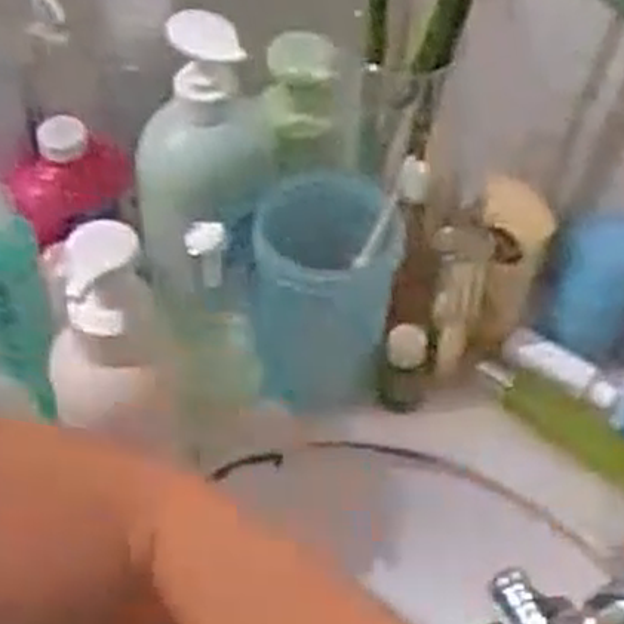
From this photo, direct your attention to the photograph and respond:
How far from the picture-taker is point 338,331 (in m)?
0.714

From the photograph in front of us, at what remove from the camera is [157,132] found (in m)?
0.696

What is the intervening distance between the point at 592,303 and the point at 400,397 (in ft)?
0.442

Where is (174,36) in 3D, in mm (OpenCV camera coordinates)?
(-79, -159, 651)

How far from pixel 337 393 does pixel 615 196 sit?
0.216m

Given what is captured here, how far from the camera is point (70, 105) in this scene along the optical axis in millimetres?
734

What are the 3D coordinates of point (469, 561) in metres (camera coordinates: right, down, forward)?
(0.103, 0.163, 0.729)

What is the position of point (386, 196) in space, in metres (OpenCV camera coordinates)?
(0.044, -0.068, 0.669)

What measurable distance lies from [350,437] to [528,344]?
0.132 meters

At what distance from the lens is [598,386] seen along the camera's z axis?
72.6 centimetres

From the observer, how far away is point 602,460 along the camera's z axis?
718 mm

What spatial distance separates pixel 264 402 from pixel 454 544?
0.156 m

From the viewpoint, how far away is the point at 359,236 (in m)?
0.660

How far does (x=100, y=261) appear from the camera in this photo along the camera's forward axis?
0.556 m

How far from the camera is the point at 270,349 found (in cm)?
73.2

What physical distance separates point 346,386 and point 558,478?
148 millimetres

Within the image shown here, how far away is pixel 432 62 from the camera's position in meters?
0.660

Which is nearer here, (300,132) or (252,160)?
(252,160)

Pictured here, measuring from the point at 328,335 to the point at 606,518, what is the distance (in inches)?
8.28
